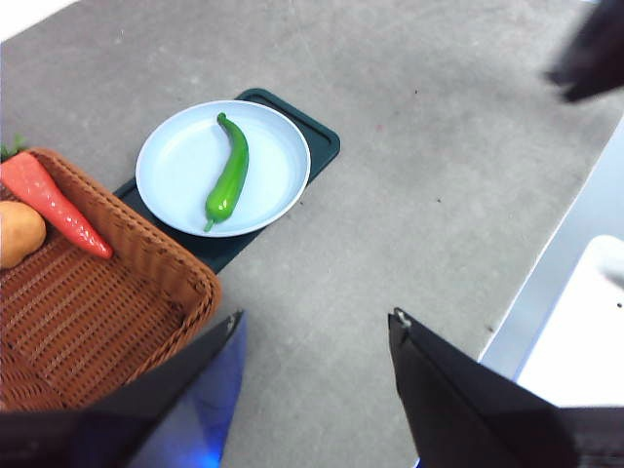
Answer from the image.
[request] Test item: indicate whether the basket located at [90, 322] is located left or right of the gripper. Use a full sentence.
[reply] To bring the tool in line with the basket located at [90, 322], nudge it left.
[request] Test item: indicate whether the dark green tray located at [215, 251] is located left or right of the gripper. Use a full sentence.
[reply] To bring the tool in line with the dark green tray located at [215, 251], nudge it left.
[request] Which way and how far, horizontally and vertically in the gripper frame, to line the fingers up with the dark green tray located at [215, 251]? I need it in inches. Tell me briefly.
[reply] Shift 4.5 in to the left and 4.6 in down.
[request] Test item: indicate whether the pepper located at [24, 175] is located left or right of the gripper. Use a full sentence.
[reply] To bring the tool in line with the pepper located at [24, 175], nudge it left.
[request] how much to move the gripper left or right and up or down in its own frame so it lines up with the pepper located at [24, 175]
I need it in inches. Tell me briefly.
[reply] Move 11.7 in to the left and 1.2 in down.
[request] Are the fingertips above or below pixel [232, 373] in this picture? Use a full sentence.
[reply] In the picture, the fingertips are above pixel [232, 373].
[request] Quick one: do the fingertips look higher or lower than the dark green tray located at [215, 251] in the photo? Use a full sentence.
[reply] The fingertips are lower in the photo.
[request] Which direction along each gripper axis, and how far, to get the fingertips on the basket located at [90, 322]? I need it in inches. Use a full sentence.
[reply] Go 8.8 in to the left, 6.3 in down and 10.4 in forward.
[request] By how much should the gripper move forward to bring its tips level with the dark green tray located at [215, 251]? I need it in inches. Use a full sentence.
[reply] Depth-wise, along the approach, the dark green tray located at [215, 251] lies in front of the fingers by 13.3 in.
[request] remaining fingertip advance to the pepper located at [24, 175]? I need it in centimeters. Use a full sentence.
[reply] Measured along the approach axis, the fingertips are short of the pepper located at [24, 175] by 32.6 cm.
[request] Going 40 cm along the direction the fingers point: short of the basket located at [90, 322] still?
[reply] Nope
